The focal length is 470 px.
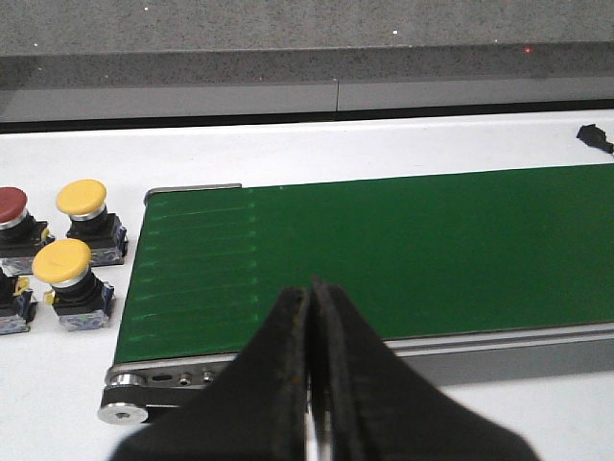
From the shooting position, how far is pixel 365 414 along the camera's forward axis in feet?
0.214

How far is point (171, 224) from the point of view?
0.363 m

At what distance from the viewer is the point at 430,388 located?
2.86 inches

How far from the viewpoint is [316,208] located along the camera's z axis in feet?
1.231

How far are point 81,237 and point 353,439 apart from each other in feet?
1.249

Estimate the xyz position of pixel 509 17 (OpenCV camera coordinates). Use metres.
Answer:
(0.239, -0.226, 0.562)

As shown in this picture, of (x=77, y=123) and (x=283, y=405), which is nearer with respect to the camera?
(x=283, y=405)

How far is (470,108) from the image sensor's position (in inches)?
23.16

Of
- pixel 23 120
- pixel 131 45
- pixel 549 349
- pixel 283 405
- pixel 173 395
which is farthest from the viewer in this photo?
pixel 23 120

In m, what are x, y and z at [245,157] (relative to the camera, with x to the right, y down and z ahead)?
(-0.071, -0.059, 0.529)

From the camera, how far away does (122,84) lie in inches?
20.81

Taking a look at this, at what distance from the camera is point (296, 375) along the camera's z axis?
7.8 cm

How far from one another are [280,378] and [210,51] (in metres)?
0.482

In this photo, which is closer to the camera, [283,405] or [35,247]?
[283,405]

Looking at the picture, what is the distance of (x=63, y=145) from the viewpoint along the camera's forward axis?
54.1 centimetres

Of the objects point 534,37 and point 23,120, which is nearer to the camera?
point 534,37

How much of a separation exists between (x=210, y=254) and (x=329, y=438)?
26.7 centimetres

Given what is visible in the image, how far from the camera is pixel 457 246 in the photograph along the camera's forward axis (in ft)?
1.138

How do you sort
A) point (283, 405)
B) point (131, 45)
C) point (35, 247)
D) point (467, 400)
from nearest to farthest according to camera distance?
point (283, 405) → point (467, 400) → point (35, 247) → point (131, 45)

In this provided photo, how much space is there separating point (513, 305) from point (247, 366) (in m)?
0.276

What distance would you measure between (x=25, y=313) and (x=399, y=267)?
28.8 centimetres

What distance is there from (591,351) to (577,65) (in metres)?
0.361

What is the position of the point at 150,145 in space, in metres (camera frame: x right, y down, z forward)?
(-0.181, -0.073, 0.543)
